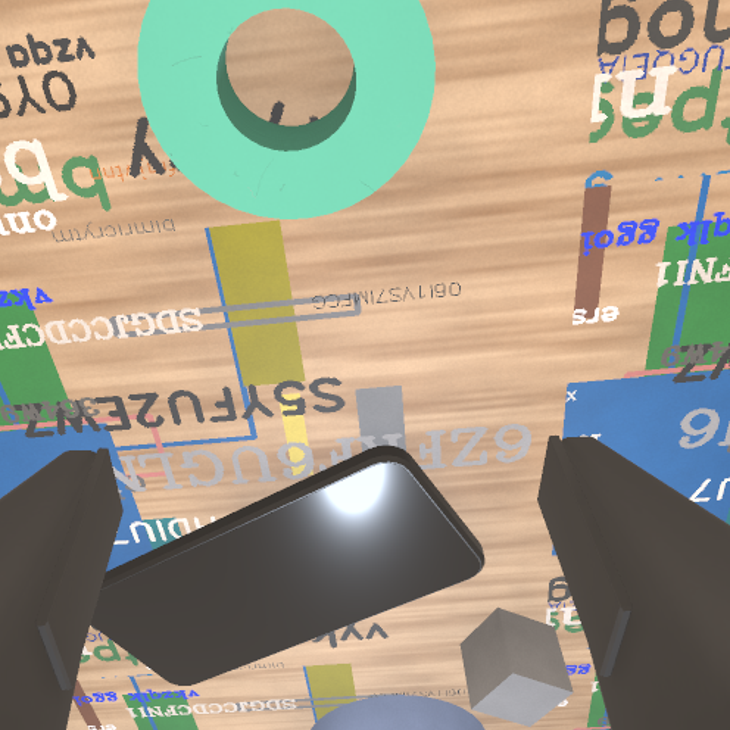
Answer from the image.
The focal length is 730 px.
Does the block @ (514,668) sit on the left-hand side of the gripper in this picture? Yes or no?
no
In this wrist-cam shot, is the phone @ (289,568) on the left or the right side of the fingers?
left
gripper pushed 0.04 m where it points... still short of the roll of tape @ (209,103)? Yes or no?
yes
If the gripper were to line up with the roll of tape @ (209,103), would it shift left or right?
left
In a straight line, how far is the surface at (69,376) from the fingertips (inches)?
5.9 in
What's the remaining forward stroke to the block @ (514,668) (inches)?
3.3 in
